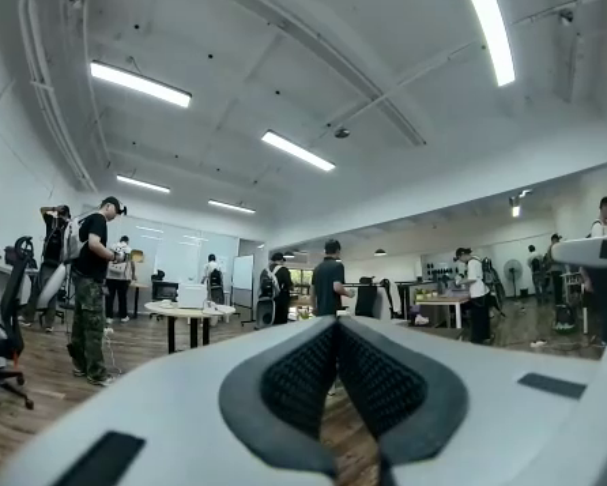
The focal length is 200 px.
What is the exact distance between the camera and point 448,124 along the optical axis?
8.267 ft

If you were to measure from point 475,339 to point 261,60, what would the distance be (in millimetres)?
5019

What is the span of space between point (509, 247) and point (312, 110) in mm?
6197

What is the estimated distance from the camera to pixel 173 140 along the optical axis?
375.0 centimetres

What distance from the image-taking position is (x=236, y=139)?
12.189 feet

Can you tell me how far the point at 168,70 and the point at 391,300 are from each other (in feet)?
14.949

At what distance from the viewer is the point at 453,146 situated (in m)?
2.531

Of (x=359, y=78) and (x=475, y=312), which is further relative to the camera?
(x=475, y=312)

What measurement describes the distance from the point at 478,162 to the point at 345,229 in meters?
2.840

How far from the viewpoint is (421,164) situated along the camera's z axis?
3.011 m

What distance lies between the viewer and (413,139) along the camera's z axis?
2.927 meters

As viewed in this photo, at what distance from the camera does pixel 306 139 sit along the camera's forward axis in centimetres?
359.1

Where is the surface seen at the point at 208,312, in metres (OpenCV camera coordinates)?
(-0.970, 0.717, 2.043)

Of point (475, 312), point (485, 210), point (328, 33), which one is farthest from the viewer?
point (485, 210)

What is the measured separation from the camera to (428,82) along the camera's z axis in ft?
6.185

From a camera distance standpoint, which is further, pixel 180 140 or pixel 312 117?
pixel 180 140

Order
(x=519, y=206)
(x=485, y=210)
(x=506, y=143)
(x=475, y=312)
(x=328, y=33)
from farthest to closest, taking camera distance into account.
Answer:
1. (x=485, y=210)
2. (x=519, y=206)
3. (x=475, y=312)
4. (x=506, y=143)
5. (x=328, y=33)

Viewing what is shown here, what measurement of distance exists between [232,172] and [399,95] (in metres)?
4.244

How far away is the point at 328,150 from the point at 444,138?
7.289 ft

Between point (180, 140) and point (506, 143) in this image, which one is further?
point (180, 140)

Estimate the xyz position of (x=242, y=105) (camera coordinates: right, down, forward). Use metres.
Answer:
(-1.038, -2.150, 2.836)

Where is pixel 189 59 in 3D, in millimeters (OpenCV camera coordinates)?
(-1613, -2322, 1950)

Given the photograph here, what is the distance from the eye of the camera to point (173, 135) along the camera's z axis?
11.687ft
